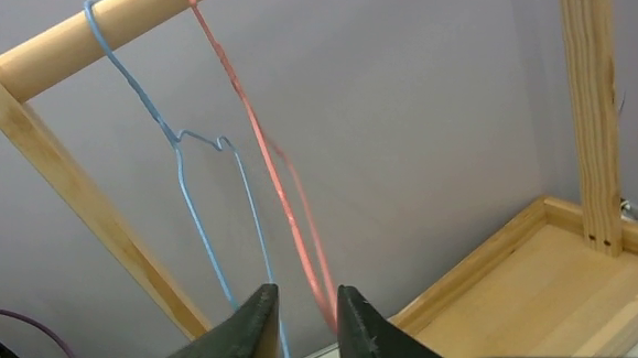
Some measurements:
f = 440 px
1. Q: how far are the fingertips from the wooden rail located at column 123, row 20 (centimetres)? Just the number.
23.9
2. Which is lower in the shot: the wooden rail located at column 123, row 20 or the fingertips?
the fingertips
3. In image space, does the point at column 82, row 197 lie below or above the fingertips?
above
